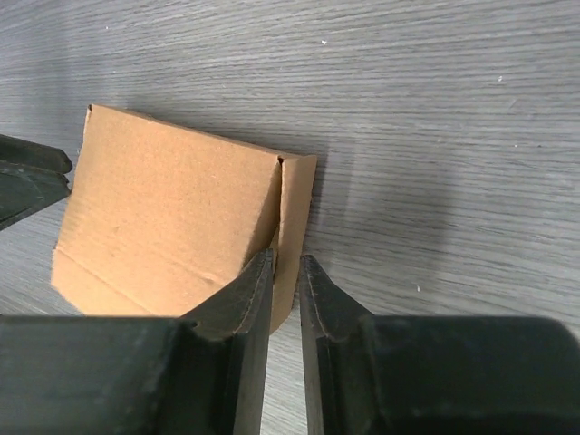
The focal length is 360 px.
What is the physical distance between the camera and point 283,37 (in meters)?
0.158

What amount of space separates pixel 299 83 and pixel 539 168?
9.9 centimetres

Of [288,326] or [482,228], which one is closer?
[482,228]

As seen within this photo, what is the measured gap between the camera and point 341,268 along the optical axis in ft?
0.534

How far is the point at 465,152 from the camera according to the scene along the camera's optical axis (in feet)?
0.427

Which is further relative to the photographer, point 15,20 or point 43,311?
point 43,311

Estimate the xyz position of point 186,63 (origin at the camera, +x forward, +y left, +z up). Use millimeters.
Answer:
(187, 56, 81)

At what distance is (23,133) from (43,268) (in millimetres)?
111

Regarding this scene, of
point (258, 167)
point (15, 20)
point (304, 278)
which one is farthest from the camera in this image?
point (15, 20)

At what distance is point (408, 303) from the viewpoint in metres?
0.150

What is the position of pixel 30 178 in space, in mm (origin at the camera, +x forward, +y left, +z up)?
(177, 132, 20)

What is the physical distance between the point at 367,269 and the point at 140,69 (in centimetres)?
16.9

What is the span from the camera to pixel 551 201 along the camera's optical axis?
0.120 metres

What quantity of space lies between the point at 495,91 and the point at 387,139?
0.132 feet

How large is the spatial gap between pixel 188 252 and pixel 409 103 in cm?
10.8

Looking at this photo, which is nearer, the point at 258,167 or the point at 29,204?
the point at 258,167

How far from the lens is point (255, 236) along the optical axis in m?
0.137

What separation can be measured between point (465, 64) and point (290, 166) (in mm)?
72

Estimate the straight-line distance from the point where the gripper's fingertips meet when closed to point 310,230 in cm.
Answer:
2.4

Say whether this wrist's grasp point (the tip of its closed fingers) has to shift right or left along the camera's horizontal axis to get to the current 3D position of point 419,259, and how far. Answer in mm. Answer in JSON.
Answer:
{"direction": "right", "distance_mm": 55}

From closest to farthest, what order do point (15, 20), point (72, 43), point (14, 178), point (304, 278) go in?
point (304, 278) < point (14, 178) < point (72, 43) < point (15, 20)

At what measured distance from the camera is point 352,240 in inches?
6.22

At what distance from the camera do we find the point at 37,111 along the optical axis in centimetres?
26.3

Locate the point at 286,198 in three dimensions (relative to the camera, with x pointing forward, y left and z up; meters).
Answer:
(0.137, 0.002, 0.007)

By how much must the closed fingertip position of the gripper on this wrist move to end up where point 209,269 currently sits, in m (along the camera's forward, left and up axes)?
(-0.005, 0.030, -0.003)

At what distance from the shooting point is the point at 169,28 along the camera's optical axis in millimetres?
189

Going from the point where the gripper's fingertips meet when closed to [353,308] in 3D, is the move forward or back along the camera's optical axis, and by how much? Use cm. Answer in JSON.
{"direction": "back", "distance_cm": 6.3}
